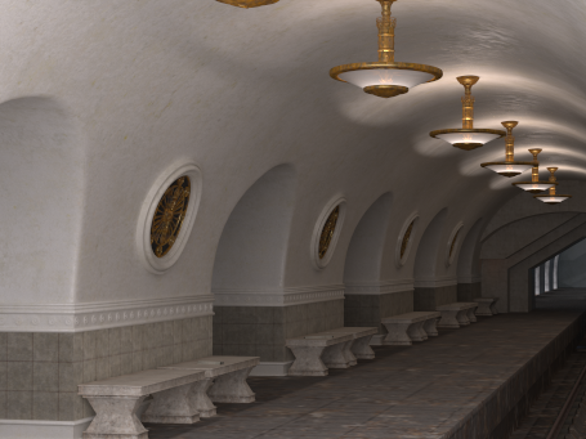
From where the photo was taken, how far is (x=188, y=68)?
10420 mm

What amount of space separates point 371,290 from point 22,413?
39.5 feet

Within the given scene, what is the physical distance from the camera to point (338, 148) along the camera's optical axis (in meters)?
15.9

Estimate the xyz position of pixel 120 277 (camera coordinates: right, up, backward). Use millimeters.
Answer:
(-1642, -559, -11234)

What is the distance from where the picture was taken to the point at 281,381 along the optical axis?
602 inches

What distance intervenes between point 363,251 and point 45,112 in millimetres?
12994

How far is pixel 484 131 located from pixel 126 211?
5.20 metres

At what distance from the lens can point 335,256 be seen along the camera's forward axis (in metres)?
18.6

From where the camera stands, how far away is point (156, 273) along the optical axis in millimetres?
11853

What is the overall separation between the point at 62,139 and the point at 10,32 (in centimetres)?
191

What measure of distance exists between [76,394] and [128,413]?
487mm

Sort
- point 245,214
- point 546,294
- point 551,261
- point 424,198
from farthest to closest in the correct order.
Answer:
point 551,261 → point 546,294 → point 424,198 → point 245,214

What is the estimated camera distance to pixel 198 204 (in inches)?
488

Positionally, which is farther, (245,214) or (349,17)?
(245,214)

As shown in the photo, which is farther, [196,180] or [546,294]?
[546,294]

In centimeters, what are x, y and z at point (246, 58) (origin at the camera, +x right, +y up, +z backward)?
(-43, 154, -1106)

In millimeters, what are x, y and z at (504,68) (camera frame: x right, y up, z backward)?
(2576, 1847, -13813)

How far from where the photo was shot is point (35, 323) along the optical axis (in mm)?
10475

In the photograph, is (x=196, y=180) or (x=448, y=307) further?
(x=448, y=307)

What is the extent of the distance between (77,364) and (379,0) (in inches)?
165

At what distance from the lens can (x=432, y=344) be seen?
21.9 metres

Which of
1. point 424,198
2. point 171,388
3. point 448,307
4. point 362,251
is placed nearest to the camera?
point 171,388

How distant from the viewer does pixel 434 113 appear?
17.3 metres
